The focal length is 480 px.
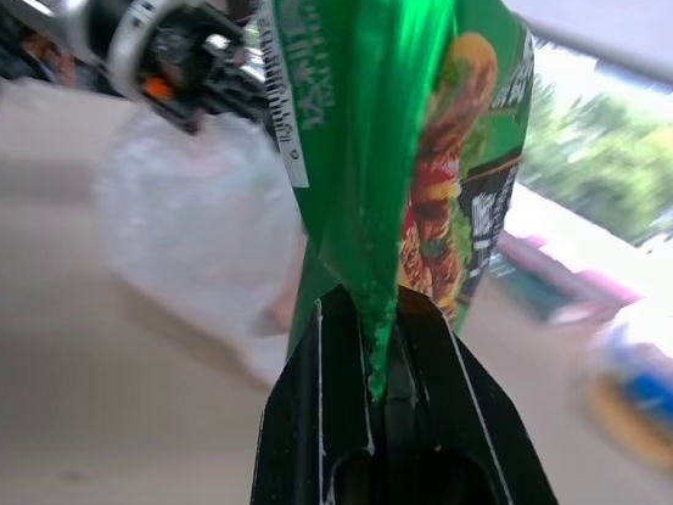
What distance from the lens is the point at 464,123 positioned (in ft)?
0.351

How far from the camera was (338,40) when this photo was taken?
2.86 inches

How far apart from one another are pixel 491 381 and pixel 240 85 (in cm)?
23.0

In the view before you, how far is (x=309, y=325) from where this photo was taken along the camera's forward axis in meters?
0.071

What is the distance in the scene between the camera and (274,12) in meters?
0.077

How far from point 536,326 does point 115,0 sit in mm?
458

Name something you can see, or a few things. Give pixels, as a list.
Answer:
- packet [408,113]

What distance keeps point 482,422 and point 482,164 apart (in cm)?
8.0

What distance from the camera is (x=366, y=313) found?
0.072m

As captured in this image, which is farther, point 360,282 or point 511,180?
point 511,180

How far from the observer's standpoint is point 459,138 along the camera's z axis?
0.356 feet

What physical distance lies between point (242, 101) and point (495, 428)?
0.779 feet

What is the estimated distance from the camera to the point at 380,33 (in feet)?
0.217

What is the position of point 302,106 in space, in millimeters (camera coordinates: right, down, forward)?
(-6, -24, 80)

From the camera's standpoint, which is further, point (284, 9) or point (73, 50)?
point (73, 50)

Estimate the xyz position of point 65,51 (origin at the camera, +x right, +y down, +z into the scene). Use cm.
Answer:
(-14.3, -10.6, 24.7)

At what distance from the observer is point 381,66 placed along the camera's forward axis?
6.7 cm

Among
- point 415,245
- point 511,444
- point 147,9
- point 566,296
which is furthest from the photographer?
point 566,296
